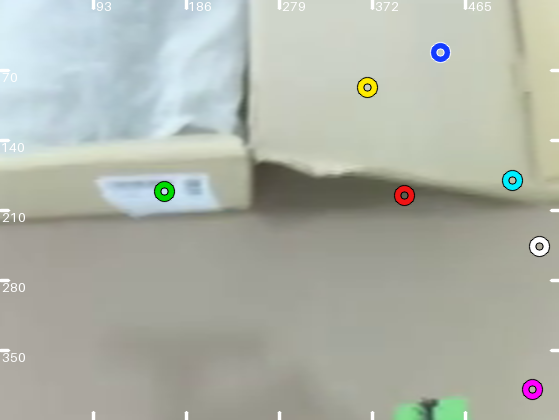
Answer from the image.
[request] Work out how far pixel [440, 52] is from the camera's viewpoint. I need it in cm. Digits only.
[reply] 34.4
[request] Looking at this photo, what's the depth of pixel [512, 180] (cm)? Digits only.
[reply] 37.6
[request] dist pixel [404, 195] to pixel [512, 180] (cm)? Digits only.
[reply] 6.5
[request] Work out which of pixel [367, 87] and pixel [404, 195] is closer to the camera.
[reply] pixel [367, 87]
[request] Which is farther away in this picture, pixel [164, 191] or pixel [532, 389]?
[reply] pixel [532, 389]
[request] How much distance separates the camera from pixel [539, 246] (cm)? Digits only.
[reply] 38.8
